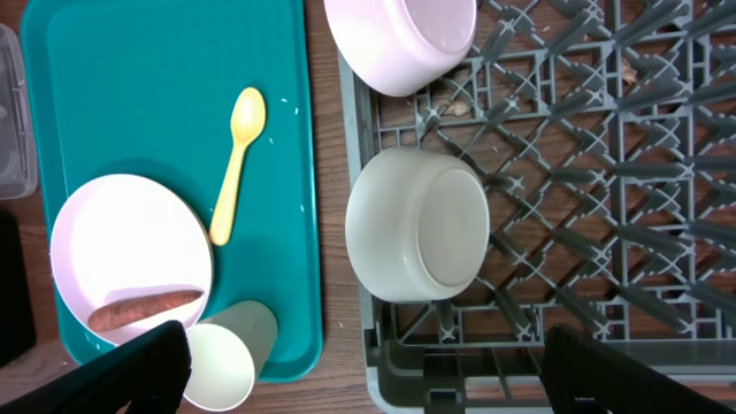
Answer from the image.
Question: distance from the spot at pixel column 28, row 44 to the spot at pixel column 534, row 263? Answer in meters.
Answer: 0.549

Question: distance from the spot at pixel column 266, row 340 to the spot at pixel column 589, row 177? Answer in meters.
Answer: 0.307

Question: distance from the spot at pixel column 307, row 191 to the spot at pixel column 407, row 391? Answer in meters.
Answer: 0.196

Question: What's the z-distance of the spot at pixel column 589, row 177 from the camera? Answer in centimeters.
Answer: 27.3

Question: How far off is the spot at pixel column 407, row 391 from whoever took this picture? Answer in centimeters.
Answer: 28.7

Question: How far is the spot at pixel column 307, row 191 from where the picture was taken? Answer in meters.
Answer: 0.364

